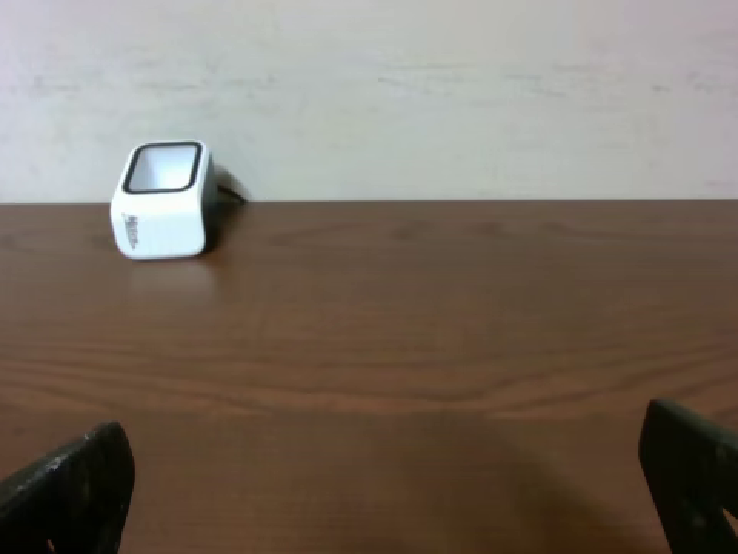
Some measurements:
[request] Please estimate how far the surface at (698, 463) lies from the pale wall at pixel (503, 77).
[reply] 51.4 cm
[request] depth of the pale wall at pixel (503, 77)
[reply] 52.3 cm
[request] Please give distance of the surface at (40, 226) from the surface at (534, 45).
[reply] 58.0 cm
